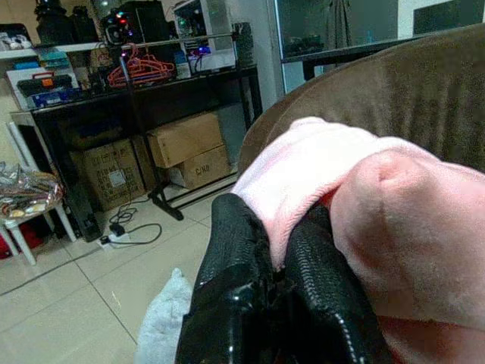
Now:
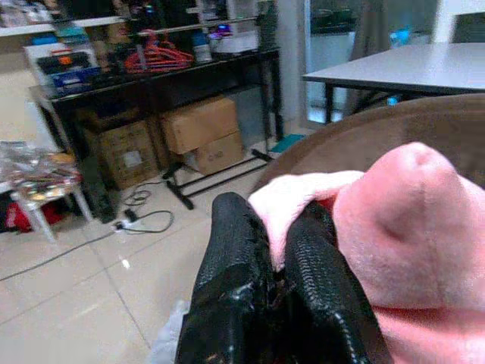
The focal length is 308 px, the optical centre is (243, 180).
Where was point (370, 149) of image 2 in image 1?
[356, 88]
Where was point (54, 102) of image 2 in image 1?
[34, 114]
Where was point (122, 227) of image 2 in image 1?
[109, 240]
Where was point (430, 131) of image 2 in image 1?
[410, 62]
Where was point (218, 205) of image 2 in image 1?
on the gripper
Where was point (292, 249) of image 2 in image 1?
on the gripper
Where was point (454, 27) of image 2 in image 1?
[413, 19]
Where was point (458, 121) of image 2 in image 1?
[434, 49]
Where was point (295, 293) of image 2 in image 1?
on the gripper
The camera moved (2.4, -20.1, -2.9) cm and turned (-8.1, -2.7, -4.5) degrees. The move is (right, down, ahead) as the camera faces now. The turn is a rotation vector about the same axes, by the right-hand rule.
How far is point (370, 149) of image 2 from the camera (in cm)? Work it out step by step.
Match in image 1: (356, 88)
Lens distortion: small
With the camera's turn undone = (356, 88) rotated by (8.1, 2.7, 4.5) degrees = (389, 46)
Parallax in y = 46 - 149 = -103 px
Pixels from centre = 46 - 180 = -134 px
Depth = (focal length · move down - pixels from centre · move ahead) / parallax = (308 · (-20.1) - (-134) · (-2.9)) / (-103) = (-6190.8 - 388.6) / (-103) = -6579.4 / (-103) = 63.9 cm
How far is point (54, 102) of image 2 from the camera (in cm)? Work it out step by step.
Match in image 1: (34, 114)
Lens distortion: small
With the camera's turn undone = (34, 114) rotated by (8.1, 2.7, 4.5) degrees = (53, 53)
Parallax in y = 53 - 102 = -49 px
Pixels from centre = 53 - 180 = -127 px
Depth = (focal length · move down - pixels from centre · move ahead) / parallax = (308 · (-20.1) - (-127) · (-2.9)) / (-49) = (-6190.8 - 368.3) / (-49) = -6559.1 / (-49) = 133.9 cm
